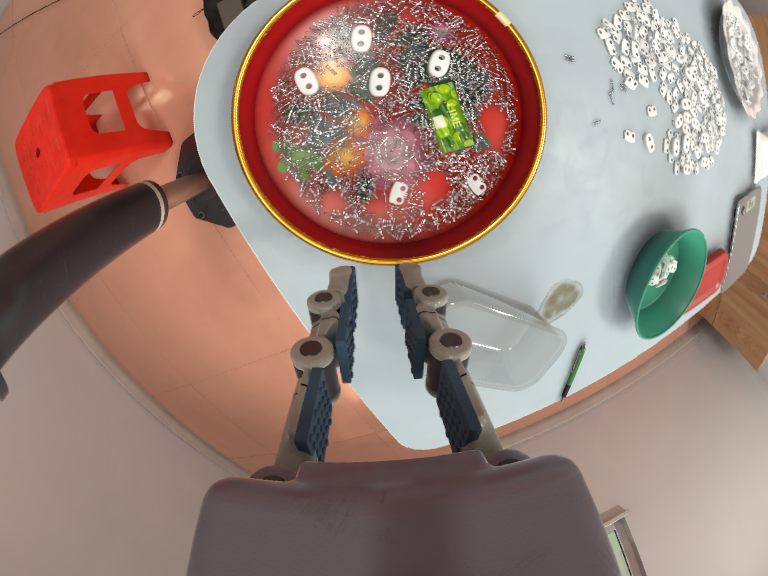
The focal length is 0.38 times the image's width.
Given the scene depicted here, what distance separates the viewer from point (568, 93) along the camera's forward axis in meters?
0.19

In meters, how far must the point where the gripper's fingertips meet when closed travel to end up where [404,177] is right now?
0.13

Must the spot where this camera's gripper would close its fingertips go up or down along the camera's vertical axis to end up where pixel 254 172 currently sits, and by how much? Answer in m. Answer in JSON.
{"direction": "up", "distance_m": 0.096}

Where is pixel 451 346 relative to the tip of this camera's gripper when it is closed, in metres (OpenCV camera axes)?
(0.025, 0.013, -0.047)

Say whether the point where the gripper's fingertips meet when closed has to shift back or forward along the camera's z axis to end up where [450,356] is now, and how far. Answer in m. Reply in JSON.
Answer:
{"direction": "back", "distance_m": 0.050}

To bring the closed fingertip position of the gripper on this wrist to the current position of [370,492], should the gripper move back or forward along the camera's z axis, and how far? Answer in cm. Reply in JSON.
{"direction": "back", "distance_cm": 9.8}

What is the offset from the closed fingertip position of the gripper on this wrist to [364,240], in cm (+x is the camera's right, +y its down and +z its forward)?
(-1.4, -4.8, 11.3)

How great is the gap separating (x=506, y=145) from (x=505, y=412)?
0.39 meters

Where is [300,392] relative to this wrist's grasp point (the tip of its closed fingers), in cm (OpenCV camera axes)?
(-2.1, 2.4, -6.1)

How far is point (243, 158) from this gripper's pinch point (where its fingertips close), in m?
0.15

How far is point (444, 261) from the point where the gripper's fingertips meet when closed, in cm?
14.9

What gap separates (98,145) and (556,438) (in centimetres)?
265.2

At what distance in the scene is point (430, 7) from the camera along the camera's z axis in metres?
0.15

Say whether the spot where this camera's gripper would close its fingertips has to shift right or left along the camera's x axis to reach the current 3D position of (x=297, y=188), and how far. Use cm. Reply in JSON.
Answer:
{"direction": "left", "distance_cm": 6.8}

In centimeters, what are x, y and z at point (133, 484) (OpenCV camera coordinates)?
(-146.6, 115.0, 97.2)

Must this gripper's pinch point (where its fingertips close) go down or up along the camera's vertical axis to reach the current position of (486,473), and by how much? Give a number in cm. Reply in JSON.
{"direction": "down", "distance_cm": 2.8}

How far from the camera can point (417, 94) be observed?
19.1 centimetres

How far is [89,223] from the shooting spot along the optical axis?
0.27 m

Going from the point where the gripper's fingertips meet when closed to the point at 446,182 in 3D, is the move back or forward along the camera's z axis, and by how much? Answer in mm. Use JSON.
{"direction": "forward", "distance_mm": 90}

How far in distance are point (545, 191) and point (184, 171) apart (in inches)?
37.31
